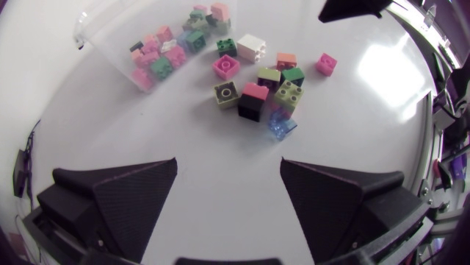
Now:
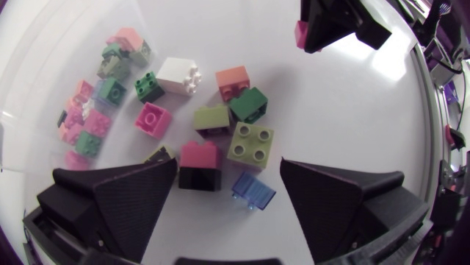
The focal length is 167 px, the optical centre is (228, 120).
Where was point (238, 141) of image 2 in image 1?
[283, 88]
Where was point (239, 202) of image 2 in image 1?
[270, 132]
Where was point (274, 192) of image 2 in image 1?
[296, 125]
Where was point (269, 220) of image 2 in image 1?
[285, 154]
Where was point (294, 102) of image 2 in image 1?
[319, 88]
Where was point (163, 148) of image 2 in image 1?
[231, 82]
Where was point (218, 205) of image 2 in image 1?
[254, 132]
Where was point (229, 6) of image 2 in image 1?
[292, 16]
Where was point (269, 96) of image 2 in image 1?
[305, 79]
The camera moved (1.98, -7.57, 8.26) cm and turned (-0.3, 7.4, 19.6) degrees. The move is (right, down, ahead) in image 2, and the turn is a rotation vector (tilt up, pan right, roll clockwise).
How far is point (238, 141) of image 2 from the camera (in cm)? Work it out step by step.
In image 1: (283, 88)
Lens distortion: small
With the camera's turn undone = (283, 88) rotated by (0.3, -7.4, -19.6) degrees = (247, 75)
Parallax in y = 75 - 141 = -66 px
Pixels from centre = 75 - 120 = -45 px
Depth = (focal length · move down - pixels from centre · move ahead) / parallax = (167 · (-7.57) - (-45) · 8.26) / (-66) = (-1264.19 - (-371.7)) / (-66) = -892.49 / (-66) = 13.5 cm
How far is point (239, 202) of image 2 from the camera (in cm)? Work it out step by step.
In image 1: (270, 132)
Lens distortion: too large to triangulate
Estimated depth ≈ 14.7 cm
